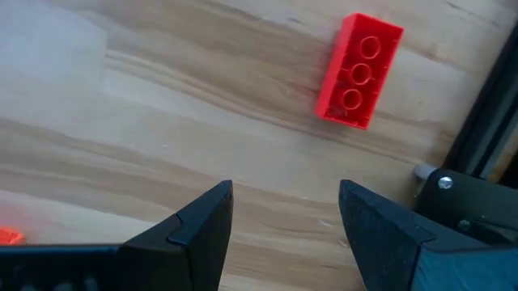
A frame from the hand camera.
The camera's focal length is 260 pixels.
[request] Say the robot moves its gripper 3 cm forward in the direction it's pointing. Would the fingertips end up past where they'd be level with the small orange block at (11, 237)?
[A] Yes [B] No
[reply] [B] No
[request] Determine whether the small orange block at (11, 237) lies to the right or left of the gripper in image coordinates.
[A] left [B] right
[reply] [A] left
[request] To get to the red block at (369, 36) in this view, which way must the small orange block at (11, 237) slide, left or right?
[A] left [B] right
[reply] [B] right
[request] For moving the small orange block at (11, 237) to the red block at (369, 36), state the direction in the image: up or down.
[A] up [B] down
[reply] [A] up
